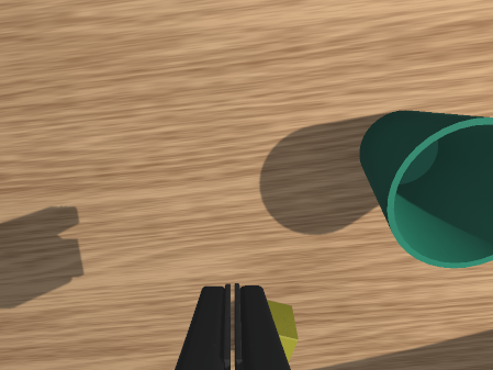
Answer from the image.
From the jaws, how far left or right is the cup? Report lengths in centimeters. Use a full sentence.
The lateral offset of the cup from the gripper fingertips is 12.7 centimeters to the right.

